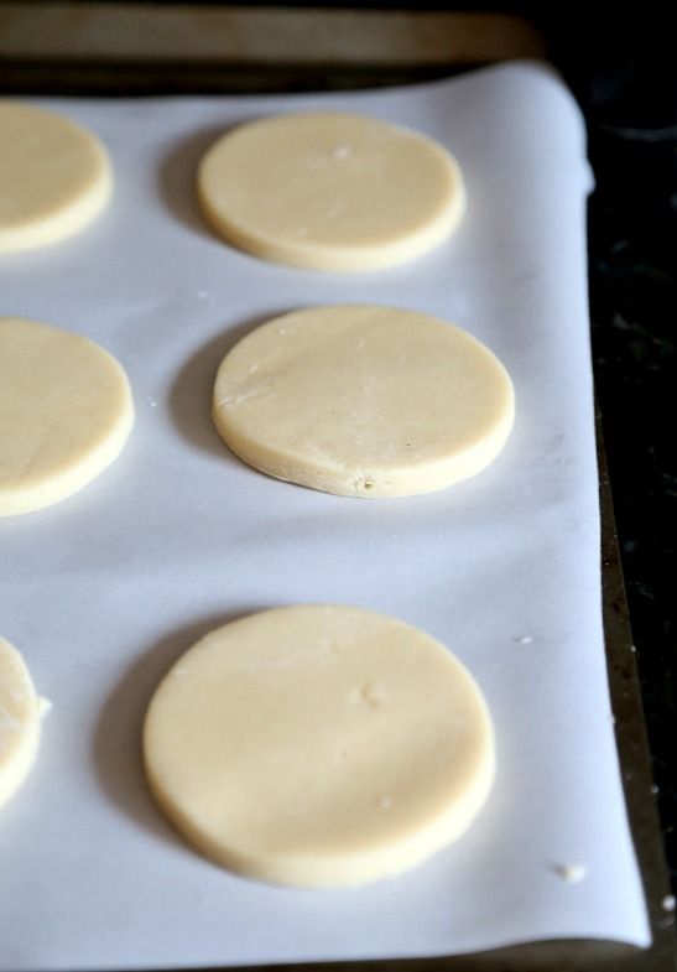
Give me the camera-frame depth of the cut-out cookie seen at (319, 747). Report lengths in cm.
40.2 cm
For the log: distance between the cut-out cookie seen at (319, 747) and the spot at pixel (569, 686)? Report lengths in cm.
5.7 cm
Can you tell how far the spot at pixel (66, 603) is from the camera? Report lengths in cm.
44.2 cm
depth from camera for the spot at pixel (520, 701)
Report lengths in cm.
42.1 cm
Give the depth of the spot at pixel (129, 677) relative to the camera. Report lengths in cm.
42.7 cm
